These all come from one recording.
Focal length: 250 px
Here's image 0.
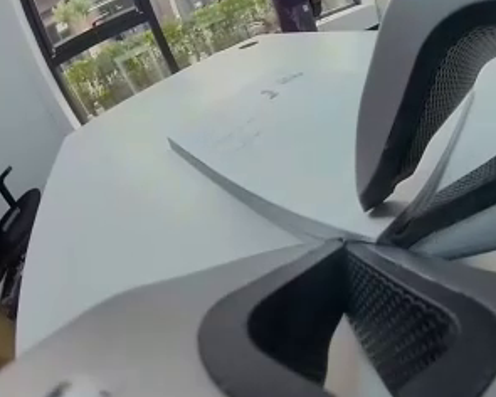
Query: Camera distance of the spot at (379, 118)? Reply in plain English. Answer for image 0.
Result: Measured from the camera, the spot at (379, 118) is 3.8 inches away.
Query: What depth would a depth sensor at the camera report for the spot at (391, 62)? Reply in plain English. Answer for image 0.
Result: The depth of the spot at (391, 62) is 3.2 inches.
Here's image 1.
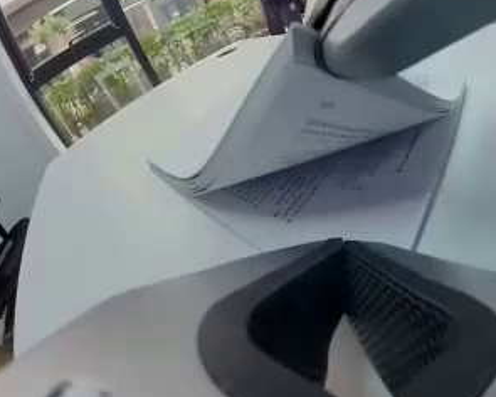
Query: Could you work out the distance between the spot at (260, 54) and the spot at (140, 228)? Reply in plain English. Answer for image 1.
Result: The distance of the spot at (260, 54) from the spot at (140, 228) is about 14.6 inches.
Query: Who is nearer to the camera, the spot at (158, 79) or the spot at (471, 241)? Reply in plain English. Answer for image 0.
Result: When the spot at (158, 79) and the spot at (471, 241) are compared by distance to the camera, the closer is the spot at (471, 241).
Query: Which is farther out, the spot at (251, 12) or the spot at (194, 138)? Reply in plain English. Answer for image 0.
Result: Between the spot at (194, 138) and the spot at (251, 12), the one that lies farther from the camera is the spot at (251, 12).
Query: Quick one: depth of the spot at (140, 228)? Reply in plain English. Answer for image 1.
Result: The picture puts the spot at (140, 228) at a depth of 8.8 inches.
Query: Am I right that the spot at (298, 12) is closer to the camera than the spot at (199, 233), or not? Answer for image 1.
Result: No
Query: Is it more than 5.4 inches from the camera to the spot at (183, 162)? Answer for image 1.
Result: Yes
